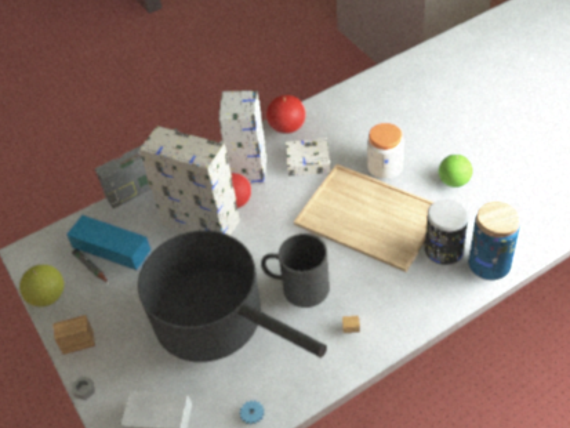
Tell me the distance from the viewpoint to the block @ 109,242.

Approximately 152 cm.

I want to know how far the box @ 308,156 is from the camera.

164 cm.

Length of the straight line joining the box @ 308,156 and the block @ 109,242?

Roughly 43 cm.

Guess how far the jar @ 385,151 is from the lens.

Roughly 156 cm.

